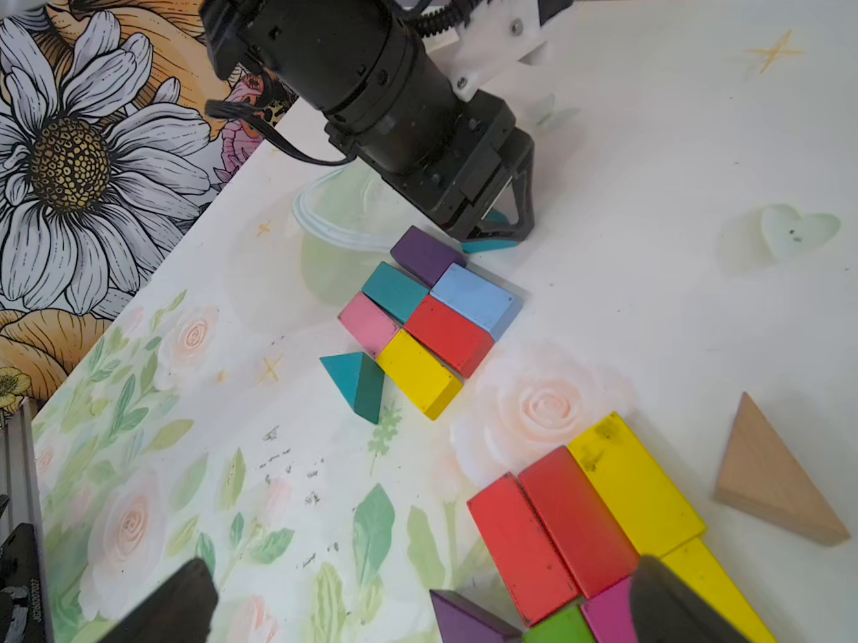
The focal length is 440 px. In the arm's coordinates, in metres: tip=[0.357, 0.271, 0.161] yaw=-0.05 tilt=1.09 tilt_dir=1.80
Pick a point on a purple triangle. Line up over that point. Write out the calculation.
Purple triangle: at (480, 640)
Where the gripper would land: (560, 598)
Offset right in the image ≈ -0.033 m
Offset up in the image ≈ -0.015 m
Image right, in the arm's axes = (cos(yaw), sin(yaw)) = (cos(-0.05), sin(-0.05)) = (0.999, -0.050)
Image up, in the arm's axes = (-sin(yaw), cos(yaw)) = (0.050, 0.999)
Move = offset right × image right + offset up × image up = -0.033 × (0.999, -0.050) + (-0.015) × (0.050, 0.999) = (-0.034, -0.013) m
Target = tip + move = (0.357, 0.271) + (-0.034, -0.013) = (0.323, 0.258) m
Distance to move = √((-0.034)² + (-0.013)²) = 0.036 m
Lined up already (within 0.02 m)? 0.036 ≥ 0.02, so no
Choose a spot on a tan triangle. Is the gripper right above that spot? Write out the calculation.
Tan triangle: at (765, 486)
Where the gripper would land: (560, 598)
Offset right in the image ≈ 0.087 m
Offset up in the image ≈ 0.034 m
Image right, in the arm's axes = (cos(yaw), sin(yaw)) = (cos(-0.05), sin(-0.05)) = (0.999, -0.050)
Image up, in the arm's axes = (-sin(yaw), cos(yaw)) = (0.050, 0.999)
Move = offset right × image right + offset up × image up = 0.087 × (0.999, -0.050) + 0.034 × (0.050, 0.999) = (0.089, 0.030) m
Target = tip + move = (0.357, 0.271) + (0.089, 0.030) = (0.446, 0.301) m
Distance to move = √(0.089² + 0.030²) = 0.094 m
Lined up (within 0.02 m)? 0.094 ≥ 0.02, so no
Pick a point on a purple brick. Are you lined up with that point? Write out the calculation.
Purple brick: at (420, 251)
Where the gripper would land: (560, 598)
Offset right in the image ≈ -0.069 m
Offset up in the image ≈ 0.213 m
Image right, in the arm's axes = (cos(yaw), sin(yaw)) = (cos(-0.05), sin(-0.05)) = (0.999, -0.050)
Image up, in the arm's axes = (-sin(yaw), cos(yaw)) = (0.050, 0.999)
Move = offset right × image right + offset up × image up = -0.069 × (0.999, -0.050) + 0.213 × (0.050, 0.999) = (-0.058, 0.216) m
Target = tip + move = (0.357, 0.271) + (-0.058, 0.216) = (0.299, 0.487) m
Distance to move = √((-0.058)² + 0.216²) = 0.224 m
Lined up (within 0.02 m)? 0.224 ≥ 0.02, so no
